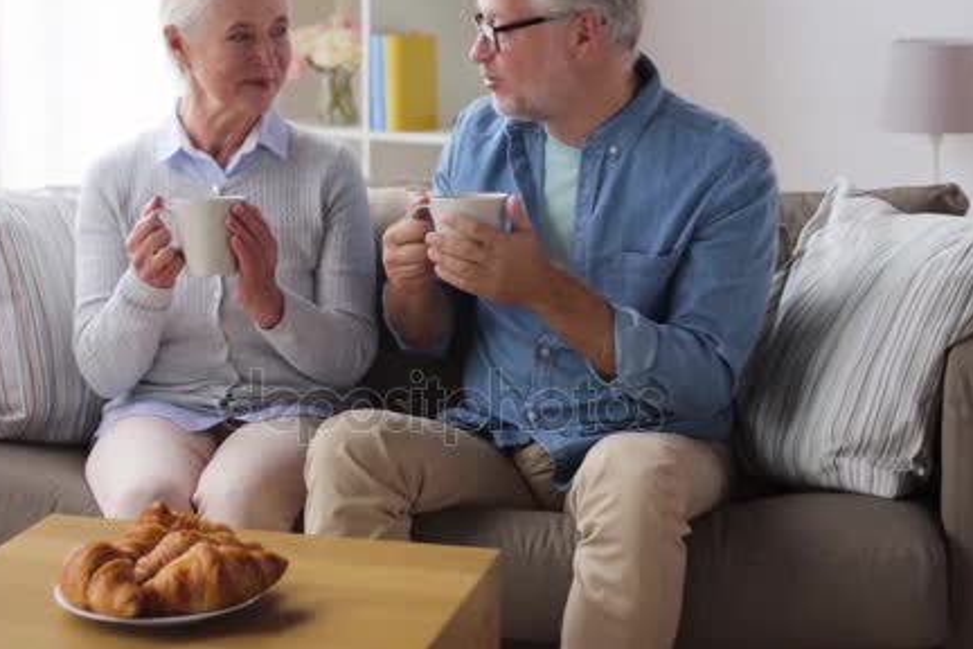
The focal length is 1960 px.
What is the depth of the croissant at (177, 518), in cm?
205.7
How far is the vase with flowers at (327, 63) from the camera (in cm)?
453.1
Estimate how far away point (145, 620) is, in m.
1.894
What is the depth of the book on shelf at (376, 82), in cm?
443.4
